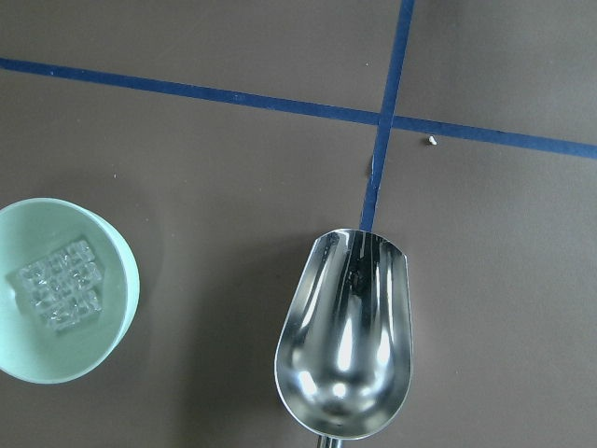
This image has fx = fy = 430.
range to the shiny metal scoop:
0.319 metres
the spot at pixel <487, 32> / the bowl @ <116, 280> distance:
0.359 metres
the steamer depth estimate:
not in the image
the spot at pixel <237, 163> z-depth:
0.356 metres
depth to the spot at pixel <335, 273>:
0.329 metres
